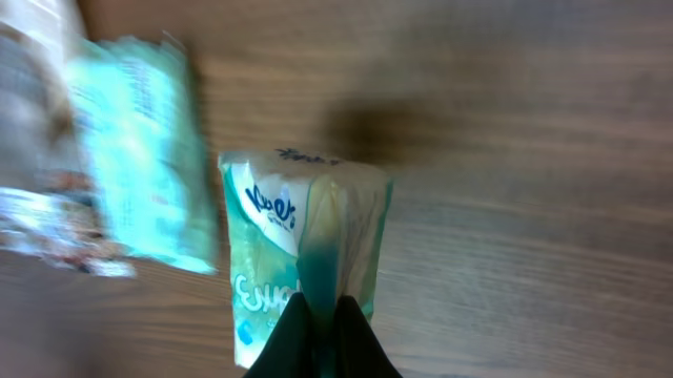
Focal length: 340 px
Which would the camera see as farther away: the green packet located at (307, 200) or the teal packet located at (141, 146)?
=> It would be the teal packet.
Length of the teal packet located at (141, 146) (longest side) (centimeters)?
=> Roughly 12.7 cm at its longest.
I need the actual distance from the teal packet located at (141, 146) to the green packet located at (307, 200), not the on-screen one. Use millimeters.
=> Roughly 136 mm in a straight line.
